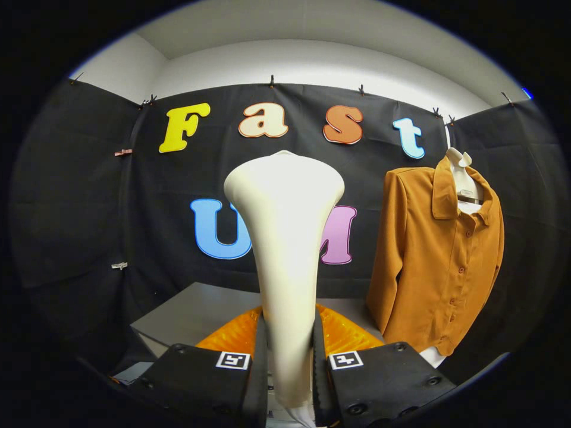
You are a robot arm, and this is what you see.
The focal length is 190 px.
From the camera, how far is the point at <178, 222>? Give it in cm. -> 84.3 cm
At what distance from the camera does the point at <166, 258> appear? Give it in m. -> 0.847 m
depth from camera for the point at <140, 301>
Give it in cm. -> 84.6 cm
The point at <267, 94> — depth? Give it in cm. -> 84.4 cm
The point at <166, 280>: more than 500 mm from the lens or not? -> Yes
